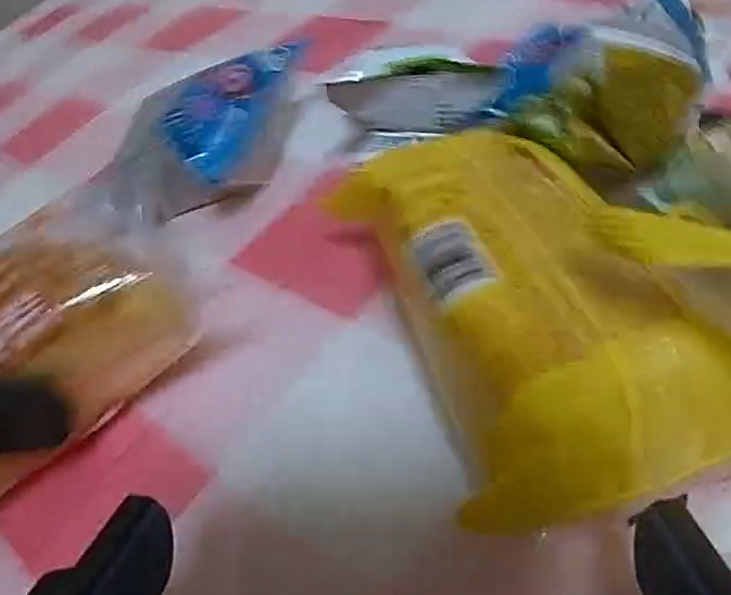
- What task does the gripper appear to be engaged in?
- Picking up or sorting packaged items
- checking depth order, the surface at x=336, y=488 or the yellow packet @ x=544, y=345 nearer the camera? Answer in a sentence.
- Of the two, the surface at x=336, y=488 and the yellow packet @ x=544, y=345, the one nearest the camera is the yellow packet @ x=544, y=345.
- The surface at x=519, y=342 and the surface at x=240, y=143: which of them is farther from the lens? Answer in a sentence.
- Measured from the camera, the farther of the surface at x=519, y=342 and the surface at x=240, y=143 is the surface at x=240, y=143.
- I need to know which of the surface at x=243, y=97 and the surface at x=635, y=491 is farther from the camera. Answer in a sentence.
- Of the surface at x=243, y=97 and the surface at x=635, y=491, the more remote from the camera is the surface at x=243, y=97.
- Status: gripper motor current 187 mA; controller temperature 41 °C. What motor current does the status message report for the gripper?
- 187 mA
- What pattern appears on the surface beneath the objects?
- It has a red and white checked pattern.
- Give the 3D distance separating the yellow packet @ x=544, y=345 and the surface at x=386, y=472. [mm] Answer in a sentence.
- Taking depth into account, the yellow packet @ x=544, y=345 and the surface at x=386, y=472 are 54 millimetres apart.
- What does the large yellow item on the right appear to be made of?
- Flexible plastic packaging
